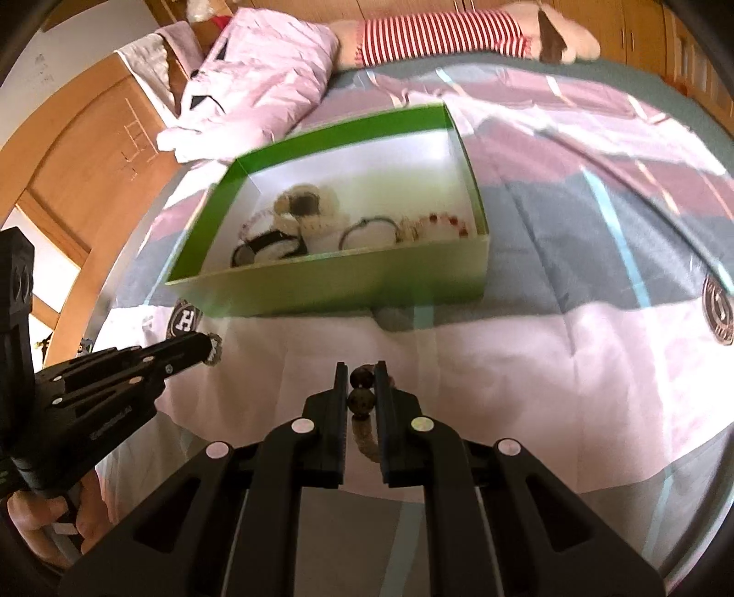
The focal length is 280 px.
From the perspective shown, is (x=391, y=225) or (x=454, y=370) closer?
(x=454, y=370)

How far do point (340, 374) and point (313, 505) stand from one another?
12.7cm

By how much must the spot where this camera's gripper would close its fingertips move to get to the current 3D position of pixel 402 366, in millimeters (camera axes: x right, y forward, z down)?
(26, 64, 11)

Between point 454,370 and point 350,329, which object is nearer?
point 454,370

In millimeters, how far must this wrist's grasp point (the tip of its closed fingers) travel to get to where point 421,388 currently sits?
69

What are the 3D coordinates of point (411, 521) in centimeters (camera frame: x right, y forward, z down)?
(3.0, 13.6, 14.1)

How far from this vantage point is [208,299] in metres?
0.24

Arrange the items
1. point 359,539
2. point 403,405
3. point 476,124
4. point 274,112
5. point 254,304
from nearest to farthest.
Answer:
point 403,405 < point 359,539 < point 254,304 < point 476,124 < point 274,112

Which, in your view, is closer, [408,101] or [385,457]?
[385,457]

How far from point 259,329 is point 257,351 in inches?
0.88

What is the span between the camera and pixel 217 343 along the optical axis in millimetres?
170

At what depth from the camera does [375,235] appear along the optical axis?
0.870 feet

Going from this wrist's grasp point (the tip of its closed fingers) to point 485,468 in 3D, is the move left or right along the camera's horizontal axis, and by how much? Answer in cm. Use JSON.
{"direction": "right", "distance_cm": 3.2}

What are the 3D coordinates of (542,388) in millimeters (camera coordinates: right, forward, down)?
(119, 154, 59)

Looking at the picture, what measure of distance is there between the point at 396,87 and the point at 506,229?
0.40 meters

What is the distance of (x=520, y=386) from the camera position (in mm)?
160

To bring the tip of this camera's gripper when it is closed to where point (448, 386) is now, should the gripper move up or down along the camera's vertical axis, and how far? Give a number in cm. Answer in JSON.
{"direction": "down", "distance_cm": 2.2}

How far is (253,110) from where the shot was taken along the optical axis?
17.71 inches

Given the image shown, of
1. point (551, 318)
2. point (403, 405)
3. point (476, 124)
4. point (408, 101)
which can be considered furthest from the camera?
point (408, 101)

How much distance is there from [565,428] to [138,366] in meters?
0.26

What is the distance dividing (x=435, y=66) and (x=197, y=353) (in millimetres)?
800

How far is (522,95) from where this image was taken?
35.6 cm

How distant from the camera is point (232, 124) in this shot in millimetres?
429

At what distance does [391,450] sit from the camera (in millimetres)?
69

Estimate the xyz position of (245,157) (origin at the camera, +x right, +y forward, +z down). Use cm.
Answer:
(-15.8, 31.9, -18.8)

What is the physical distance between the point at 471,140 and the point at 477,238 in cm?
25.0

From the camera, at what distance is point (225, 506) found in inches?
1.95
